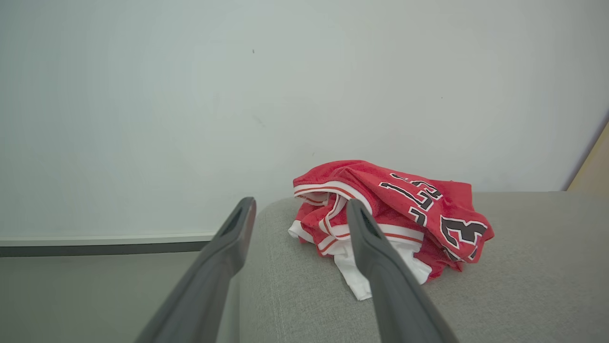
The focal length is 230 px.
Measured in 3D, the distance from pixel (93, 319) to pixel (317, 55) is 0.830 m.
Pixel (317, 55) appears at a camera distance of 0.563 m.
Measured point to point, pixel (544, 16) and pixel (61, 145) are 1.350 m apart.
